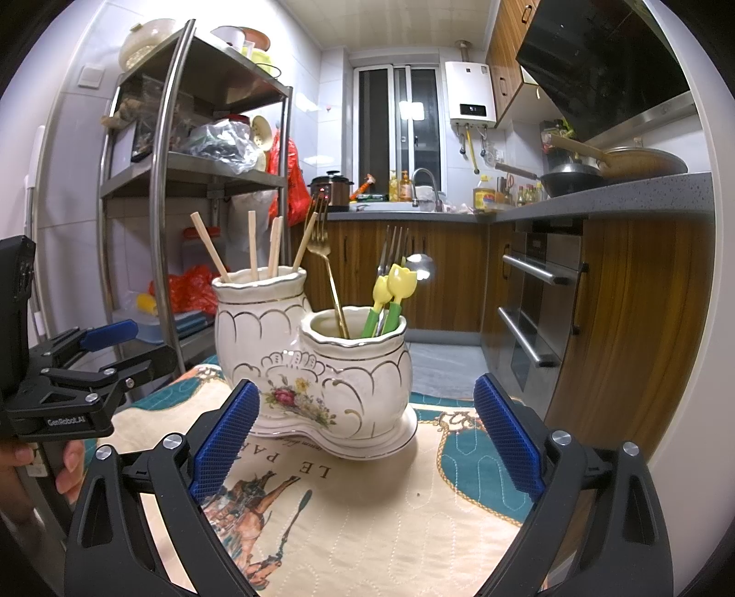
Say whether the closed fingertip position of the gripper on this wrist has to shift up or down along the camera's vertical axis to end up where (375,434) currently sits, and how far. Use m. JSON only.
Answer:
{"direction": "down", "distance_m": 0.066}

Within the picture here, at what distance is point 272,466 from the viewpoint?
8.09 inches

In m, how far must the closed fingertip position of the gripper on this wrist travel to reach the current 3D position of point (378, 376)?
0.063

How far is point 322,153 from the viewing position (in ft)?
6.446

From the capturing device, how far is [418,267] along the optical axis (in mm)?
243

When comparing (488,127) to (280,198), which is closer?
(280,198)

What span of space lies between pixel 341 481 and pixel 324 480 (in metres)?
0.014

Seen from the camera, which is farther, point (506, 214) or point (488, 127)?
point (488, 127)

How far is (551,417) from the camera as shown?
1.763 feet

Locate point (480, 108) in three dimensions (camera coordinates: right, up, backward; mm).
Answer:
(818, 1425, -1585)

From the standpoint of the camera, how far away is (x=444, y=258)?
1.571 meters

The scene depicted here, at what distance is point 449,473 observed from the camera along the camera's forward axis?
199mm

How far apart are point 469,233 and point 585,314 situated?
114.3 centimetres

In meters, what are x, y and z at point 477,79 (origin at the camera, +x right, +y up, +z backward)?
(0.824, 1.690, -1.512)

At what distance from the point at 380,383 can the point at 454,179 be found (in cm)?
211.4

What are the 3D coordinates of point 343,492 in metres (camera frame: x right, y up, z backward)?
(-0.019, -0.147, -0.185)

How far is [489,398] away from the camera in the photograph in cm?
9.4

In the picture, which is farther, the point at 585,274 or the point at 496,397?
the point at 585,274

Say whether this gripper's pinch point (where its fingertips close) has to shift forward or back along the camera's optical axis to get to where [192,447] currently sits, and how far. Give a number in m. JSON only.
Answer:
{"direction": "back", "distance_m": 0.066}

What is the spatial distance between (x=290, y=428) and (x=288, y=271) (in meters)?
0.144

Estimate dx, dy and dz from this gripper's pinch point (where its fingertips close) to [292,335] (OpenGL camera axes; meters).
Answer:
(-0.058, 0.012, -0.081)

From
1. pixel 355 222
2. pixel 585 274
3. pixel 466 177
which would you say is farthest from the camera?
pixel 466 177

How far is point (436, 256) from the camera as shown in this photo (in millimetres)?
1580

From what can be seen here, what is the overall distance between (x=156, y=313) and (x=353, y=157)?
6.876ft

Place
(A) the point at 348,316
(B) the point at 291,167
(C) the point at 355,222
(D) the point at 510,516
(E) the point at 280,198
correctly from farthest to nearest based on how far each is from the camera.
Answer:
(C) the point at 355,222
(B) the point at 291,167
(E) the point at 280,198
(A) the point at 348,316
(D) the point at 510,516

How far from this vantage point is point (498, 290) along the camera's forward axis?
1.258 metres

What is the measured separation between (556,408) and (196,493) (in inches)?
27.82
